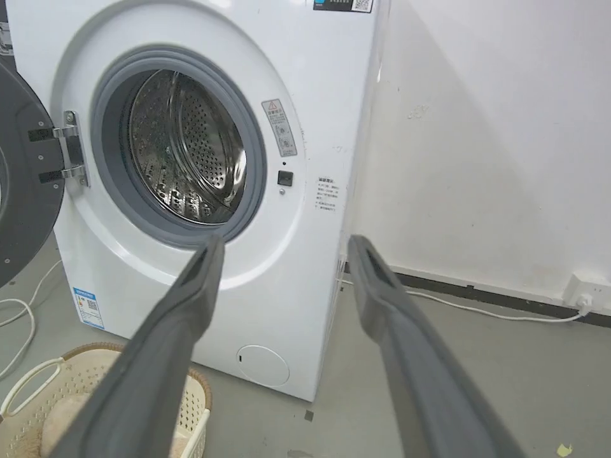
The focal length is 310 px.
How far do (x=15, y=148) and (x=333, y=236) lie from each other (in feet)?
1.736

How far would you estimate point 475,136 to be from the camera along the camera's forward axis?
0.860m

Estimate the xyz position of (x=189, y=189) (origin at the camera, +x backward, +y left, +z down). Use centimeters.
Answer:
(-84.2, 32.2, -10.9)

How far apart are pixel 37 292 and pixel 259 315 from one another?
0.787m

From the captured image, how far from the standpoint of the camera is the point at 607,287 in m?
0.910

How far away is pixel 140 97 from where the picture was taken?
0.555 metres

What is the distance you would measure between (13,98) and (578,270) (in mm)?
1374

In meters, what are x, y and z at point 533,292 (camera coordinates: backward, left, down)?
(-0.994, -0.686, 0.193)

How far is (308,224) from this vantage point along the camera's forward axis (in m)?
0.474

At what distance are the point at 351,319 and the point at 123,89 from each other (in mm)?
783

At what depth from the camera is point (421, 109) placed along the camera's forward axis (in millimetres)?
863

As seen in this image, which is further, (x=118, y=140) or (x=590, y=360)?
(x=590, y=360)

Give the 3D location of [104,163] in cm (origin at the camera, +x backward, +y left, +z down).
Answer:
(-54.7, 37.3, -12.3)

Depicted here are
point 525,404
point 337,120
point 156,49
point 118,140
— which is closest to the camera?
point 337,120

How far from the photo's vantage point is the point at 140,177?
626mm

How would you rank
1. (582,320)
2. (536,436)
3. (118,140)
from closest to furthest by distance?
(118,140)
(536,436)
(582,320)

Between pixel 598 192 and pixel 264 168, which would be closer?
pixel 264 168

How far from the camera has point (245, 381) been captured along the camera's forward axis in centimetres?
69.4

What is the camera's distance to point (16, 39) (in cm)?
46.8

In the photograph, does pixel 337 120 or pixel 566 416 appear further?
pixel 566 416

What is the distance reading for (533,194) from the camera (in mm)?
887

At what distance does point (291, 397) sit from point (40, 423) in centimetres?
46.1

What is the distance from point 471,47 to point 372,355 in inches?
31.43
